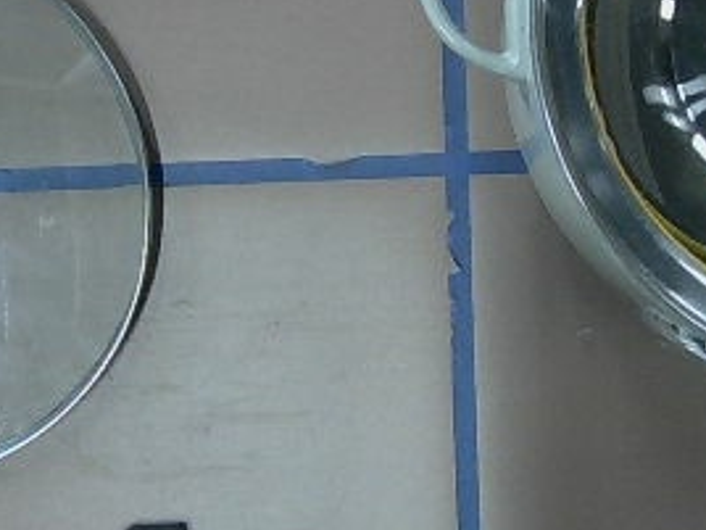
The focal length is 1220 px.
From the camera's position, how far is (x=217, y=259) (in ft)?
1.686

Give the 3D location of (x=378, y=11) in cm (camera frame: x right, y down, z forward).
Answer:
(1.0, -10.4, 50.2)

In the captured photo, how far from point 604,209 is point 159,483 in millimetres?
245

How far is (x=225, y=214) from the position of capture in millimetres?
513

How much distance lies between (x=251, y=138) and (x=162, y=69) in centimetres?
4.6

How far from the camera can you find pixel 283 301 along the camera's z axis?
51.3 cm

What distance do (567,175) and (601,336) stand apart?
148 millimetres

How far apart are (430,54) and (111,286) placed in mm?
163

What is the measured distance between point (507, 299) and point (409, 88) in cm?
9.6

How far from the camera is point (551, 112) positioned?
36.7 cm

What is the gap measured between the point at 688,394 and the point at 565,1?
20.6 centimetres

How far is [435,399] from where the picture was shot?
50.9 cm

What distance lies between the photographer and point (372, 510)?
0.514 m

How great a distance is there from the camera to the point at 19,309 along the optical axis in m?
0.520

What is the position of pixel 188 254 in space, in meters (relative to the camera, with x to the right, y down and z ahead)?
(-0.068, -0.004, 0.515)

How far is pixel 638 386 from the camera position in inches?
19.77

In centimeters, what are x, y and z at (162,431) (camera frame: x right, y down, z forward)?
(-7.9, 6.9, 52.0)

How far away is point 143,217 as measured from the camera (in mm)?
513
